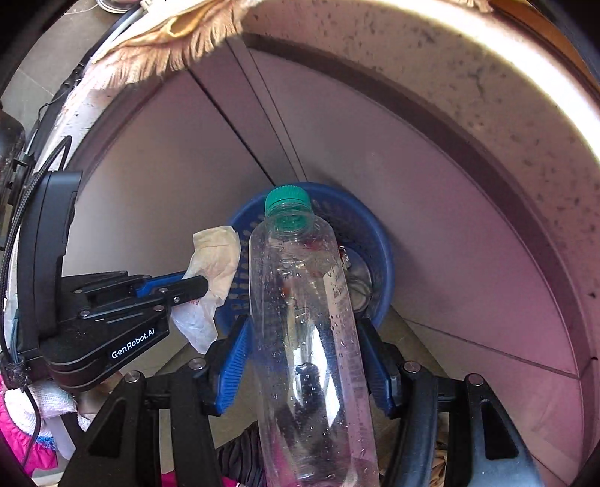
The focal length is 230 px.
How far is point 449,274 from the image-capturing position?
18.2 cm

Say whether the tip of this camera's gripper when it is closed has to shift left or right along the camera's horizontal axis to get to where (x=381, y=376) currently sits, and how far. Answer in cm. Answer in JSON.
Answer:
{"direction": "right", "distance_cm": 2.7}

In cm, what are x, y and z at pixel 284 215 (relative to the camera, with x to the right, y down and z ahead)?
(-1.0, -2.5, 13.1)

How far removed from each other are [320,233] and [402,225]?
0.12 metres

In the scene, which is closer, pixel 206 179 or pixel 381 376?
pixel 381 376

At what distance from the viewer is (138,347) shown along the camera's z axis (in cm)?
8.6

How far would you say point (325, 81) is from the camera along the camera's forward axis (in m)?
0.12

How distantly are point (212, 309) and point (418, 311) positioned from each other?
37.1cm

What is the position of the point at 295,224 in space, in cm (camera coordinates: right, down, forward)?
(-0.4, -1.9, 12.7)

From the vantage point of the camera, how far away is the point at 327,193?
0.28 metres

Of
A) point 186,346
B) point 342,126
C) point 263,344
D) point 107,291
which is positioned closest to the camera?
point 263,344

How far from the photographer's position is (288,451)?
0.07 meters

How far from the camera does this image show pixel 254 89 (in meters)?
0.23

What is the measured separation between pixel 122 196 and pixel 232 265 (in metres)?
0.20

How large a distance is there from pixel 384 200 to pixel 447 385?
17.6cm

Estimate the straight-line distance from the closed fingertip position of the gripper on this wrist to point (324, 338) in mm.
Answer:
37

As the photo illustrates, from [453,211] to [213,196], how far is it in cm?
34.5

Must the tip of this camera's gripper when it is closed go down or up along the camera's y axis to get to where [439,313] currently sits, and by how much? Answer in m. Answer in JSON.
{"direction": "down", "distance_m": 0.040}

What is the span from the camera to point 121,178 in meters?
0.20

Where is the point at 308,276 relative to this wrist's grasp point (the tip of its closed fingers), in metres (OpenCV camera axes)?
(0.002, -0.029, -0.020)

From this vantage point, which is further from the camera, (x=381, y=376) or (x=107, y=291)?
(x=107, y=291)

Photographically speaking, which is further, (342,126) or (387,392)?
(342,126)

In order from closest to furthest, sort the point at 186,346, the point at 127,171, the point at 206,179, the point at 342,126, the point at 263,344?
the point at 263,344, the point at 342,126, the point at 127,171, the point at 206,179, the point at 186,346

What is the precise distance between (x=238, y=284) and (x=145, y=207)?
0.19 metres

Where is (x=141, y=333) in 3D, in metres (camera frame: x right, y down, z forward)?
(-0.082, 0.038, 0.092)

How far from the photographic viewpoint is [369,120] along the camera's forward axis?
0.12m

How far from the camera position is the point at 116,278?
0.467 feet
